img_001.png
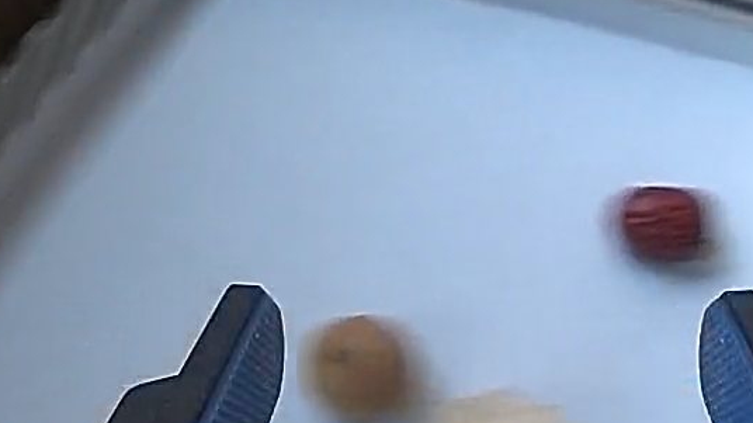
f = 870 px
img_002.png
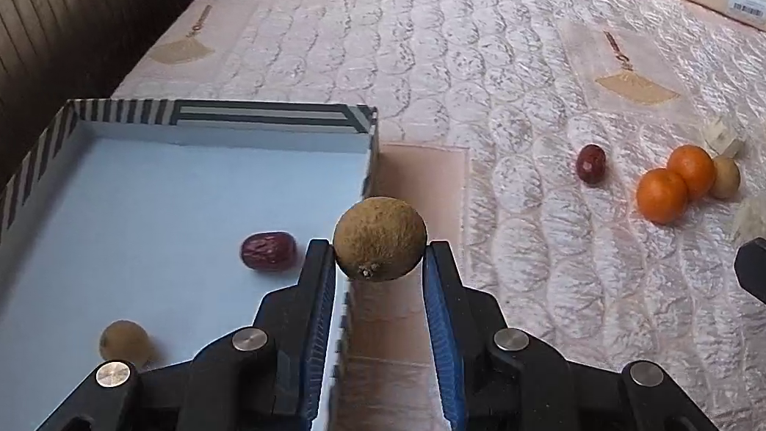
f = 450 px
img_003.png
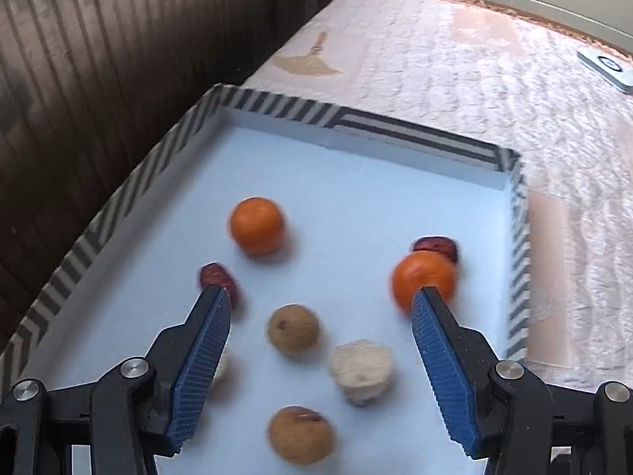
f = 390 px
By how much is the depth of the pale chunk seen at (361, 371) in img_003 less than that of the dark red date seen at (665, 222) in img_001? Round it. 6 cm
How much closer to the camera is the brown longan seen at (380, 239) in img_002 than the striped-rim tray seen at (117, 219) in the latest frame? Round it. 9 cm
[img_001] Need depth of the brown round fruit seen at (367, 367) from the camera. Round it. ~18 cm
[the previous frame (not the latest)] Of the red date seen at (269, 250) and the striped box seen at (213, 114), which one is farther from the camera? the striped box
